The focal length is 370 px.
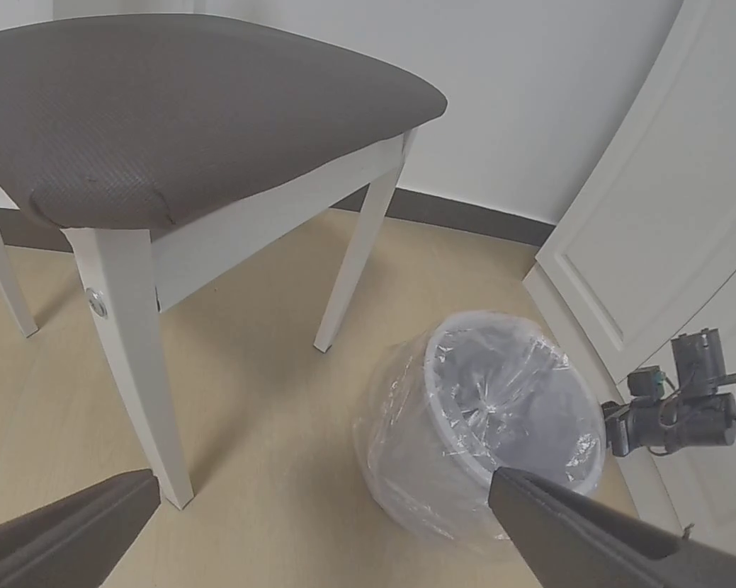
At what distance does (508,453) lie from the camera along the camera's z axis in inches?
17.17

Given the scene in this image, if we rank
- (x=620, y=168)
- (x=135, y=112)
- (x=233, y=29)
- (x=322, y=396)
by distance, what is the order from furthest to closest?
(x=620, y=168), (x=322, y=396), (x=233, y=29), (x=135, y=112)

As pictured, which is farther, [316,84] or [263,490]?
[263,490]

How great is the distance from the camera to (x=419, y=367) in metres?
0.355

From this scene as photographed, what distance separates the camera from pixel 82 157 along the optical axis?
0.089 m

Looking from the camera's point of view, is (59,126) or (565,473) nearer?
(59,126)

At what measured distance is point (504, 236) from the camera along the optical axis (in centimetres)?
116.1

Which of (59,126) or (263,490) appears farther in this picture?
(263,490)

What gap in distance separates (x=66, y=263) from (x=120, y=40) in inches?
21.20

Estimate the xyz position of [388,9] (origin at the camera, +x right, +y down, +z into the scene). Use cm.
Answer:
(5.7, -58.2, 63.9)

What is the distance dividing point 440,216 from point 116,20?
924 millimetres

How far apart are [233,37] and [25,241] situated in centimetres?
60.9

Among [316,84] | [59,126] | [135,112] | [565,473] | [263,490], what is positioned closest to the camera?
[59,126]

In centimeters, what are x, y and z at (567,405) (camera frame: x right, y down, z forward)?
(24.5, 13.5, 41.4)

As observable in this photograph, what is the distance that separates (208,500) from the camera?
39.1 centimetres

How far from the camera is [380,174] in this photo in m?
0.359

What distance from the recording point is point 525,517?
0.240ft

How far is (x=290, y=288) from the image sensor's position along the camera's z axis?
0.703 m

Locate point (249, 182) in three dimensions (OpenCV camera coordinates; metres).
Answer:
(-0.044, -0.042, 0.129)

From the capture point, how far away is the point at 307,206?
0.247 meters

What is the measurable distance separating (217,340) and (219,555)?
32.5 cm

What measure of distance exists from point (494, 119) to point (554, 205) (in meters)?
0.398

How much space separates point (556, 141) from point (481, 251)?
38.2 cm
